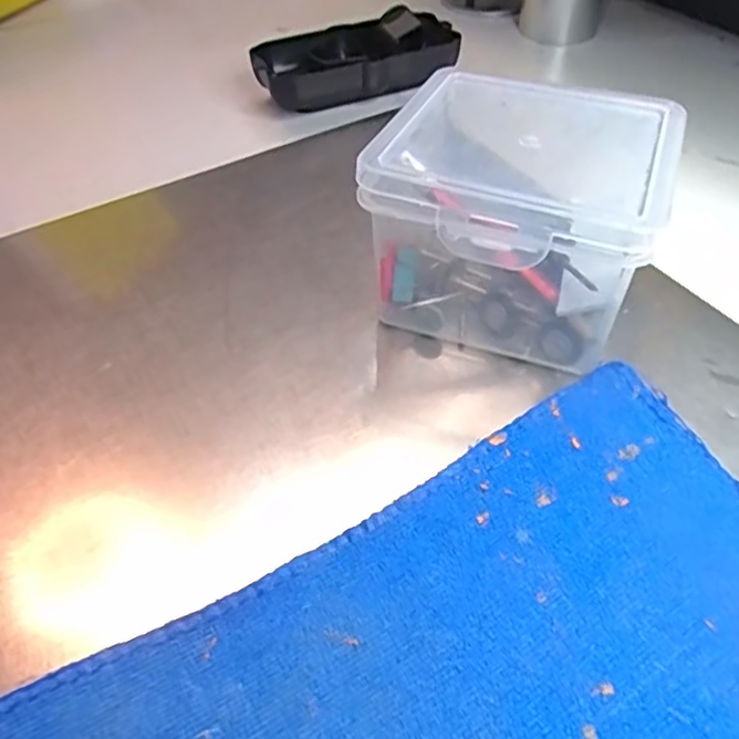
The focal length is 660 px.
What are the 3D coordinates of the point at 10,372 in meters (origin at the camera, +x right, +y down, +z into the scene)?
(-0.125, 0.001, 0.232)

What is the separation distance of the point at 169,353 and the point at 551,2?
320 millimetres

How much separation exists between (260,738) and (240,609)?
1.18 inches

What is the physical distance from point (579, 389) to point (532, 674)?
93 mm

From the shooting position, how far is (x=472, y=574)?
175mm

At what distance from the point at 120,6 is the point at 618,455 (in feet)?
1.57

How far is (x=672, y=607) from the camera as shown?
0.17 meters

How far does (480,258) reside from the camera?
0.20 meters

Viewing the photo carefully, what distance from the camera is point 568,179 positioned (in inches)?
7.67

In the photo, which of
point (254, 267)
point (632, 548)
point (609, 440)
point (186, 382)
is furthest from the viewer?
point (254, 267)

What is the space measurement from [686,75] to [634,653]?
33.3 centimetres

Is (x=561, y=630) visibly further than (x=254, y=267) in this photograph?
No

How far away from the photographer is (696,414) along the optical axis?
211 mm

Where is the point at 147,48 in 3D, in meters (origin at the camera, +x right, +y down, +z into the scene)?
(-0.160, -0.232, 0.480)

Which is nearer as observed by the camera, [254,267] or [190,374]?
[190,374]

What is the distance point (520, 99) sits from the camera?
23.3 centimetres

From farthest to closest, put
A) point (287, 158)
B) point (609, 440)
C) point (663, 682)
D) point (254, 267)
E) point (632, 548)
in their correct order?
point (287, 158) → point (254, 267) → point (609, 440) → point (632, 548) → point (663, 682)

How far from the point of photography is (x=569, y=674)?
15.7 cm

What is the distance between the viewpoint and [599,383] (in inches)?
8.55

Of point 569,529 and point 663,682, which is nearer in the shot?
point 663,682

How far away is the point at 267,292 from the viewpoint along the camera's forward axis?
0.26m

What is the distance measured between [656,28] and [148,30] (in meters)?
0.35

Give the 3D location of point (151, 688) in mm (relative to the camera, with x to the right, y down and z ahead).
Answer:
(-52, 76, 159)
